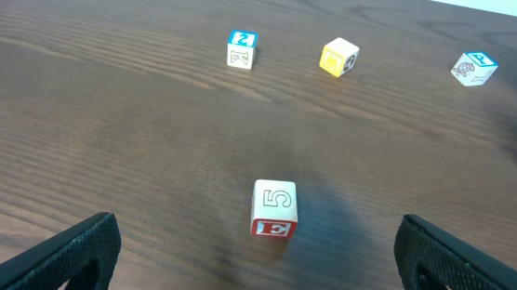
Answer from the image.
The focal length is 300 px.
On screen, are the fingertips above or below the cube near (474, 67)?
In the photo, the fingertips are below the cube near (474, 67).
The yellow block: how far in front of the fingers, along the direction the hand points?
The yellow block: 0.275 m.
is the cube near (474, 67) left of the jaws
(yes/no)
no
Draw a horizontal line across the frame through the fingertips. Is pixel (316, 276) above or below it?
Pixel (316, 276) appears below the fingertips in the frame.
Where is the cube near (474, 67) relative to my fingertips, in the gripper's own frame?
Shift 0.260 m right, 0.024 m down and 0.276 m forward.
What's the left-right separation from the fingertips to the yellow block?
Around 0.090 m right.
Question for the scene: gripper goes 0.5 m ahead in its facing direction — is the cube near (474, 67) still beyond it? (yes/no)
no
